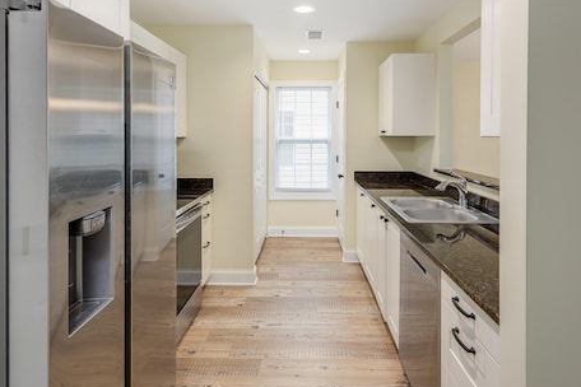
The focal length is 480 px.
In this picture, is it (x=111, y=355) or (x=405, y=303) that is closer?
(x=111, y=355)

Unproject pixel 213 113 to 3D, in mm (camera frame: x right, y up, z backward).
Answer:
(-731, 757, -4546)

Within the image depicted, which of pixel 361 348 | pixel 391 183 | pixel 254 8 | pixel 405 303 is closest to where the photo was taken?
pixel 405 303

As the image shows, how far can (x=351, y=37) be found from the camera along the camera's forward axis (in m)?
5.06

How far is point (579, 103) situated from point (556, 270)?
0.40 meters

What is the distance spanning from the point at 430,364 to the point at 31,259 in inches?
67.1

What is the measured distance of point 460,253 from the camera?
1998 mm

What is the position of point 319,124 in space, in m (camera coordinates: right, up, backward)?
(0.41, 0.99, -6.82)

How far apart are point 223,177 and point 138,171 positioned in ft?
9.35

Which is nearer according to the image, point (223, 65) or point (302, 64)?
point (223, 65)

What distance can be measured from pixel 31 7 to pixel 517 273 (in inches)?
53.2

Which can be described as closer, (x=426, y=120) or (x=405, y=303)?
(x=405, y=303)

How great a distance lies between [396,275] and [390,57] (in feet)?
8.29

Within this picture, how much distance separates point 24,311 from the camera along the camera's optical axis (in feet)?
3.82

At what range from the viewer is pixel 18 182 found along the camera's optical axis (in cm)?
115

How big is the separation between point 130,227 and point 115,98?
449 millimetres

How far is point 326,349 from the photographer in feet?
10.6

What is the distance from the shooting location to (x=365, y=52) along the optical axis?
17.5 ft

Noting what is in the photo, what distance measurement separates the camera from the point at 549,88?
112 cm

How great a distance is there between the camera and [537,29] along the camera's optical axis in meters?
1.11

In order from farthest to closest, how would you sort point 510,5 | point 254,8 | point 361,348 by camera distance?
point 254,8 → point 361,348 → point 510,5

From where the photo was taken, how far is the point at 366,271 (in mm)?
4639

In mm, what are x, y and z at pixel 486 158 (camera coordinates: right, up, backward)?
(2500, 449, -6078)
